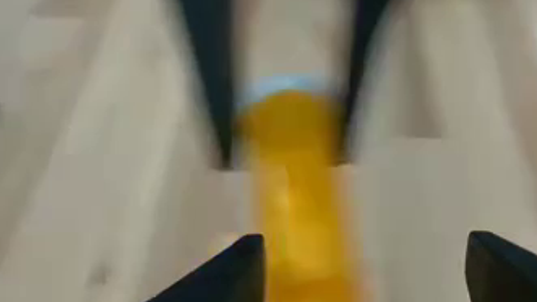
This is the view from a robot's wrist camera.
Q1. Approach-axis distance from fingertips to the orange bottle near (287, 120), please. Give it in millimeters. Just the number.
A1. 29

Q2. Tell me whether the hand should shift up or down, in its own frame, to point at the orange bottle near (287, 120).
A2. up

